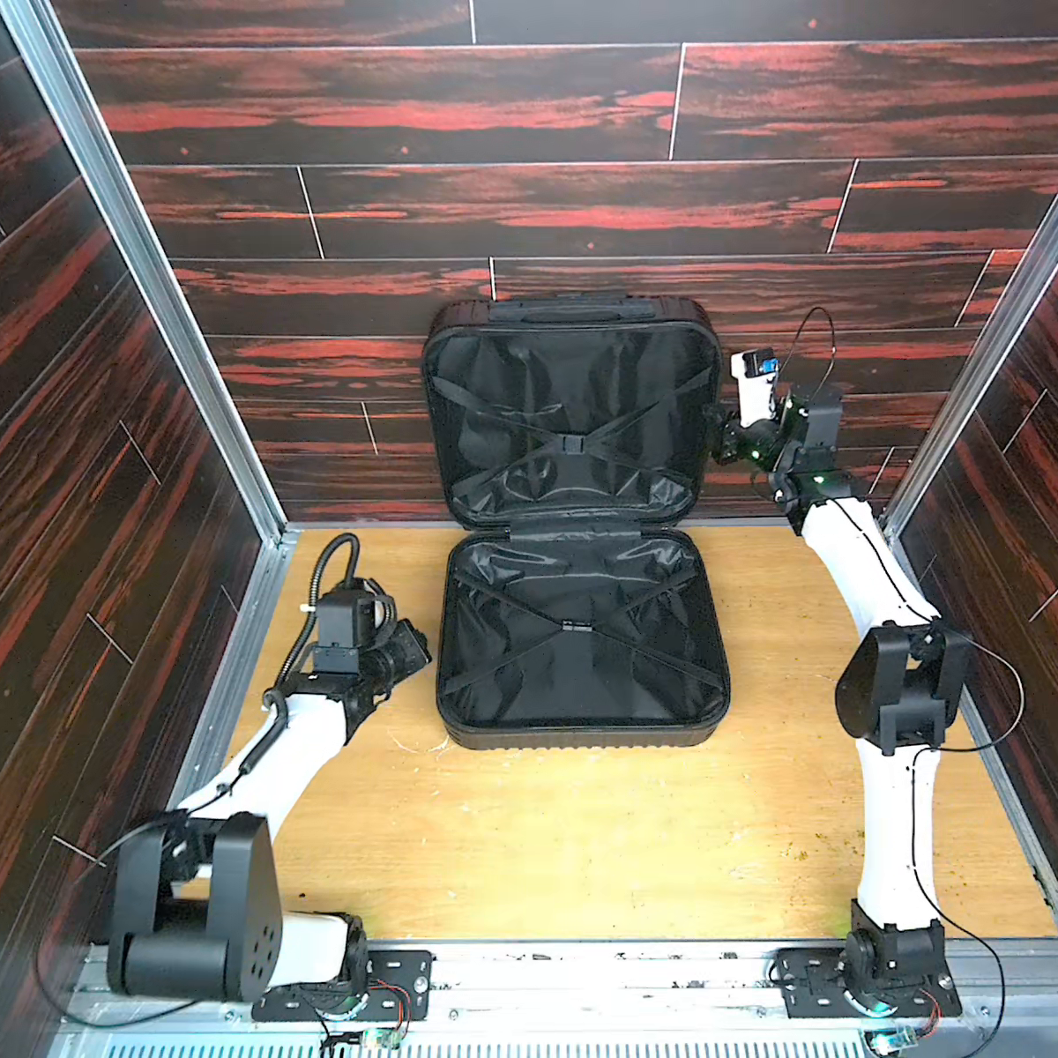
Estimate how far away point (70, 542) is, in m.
0.742
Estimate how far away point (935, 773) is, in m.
0.636
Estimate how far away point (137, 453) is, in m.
0.868
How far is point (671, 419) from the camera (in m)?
1.055
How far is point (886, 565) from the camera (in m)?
0.653
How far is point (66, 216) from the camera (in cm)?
74.4
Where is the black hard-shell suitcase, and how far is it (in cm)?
(572, 435), 97.8 cm
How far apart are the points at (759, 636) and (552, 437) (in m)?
0.473
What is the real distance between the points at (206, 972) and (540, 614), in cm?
63.6
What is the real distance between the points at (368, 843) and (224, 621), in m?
0.495
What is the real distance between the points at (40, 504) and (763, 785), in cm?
95.4
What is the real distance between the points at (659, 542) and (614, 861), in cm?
50.7
